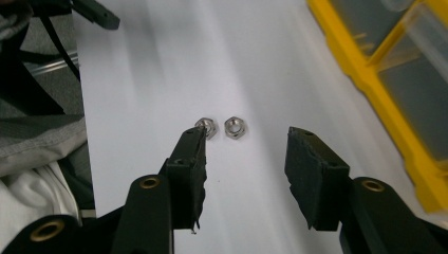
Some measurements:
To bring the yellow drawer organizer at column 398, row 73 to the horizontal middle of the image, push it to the left.
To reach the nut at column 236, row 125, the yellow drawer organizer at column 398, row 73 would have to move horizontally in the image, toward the left.
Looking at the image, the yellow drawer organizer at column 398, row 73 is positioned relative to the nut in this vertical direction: up.
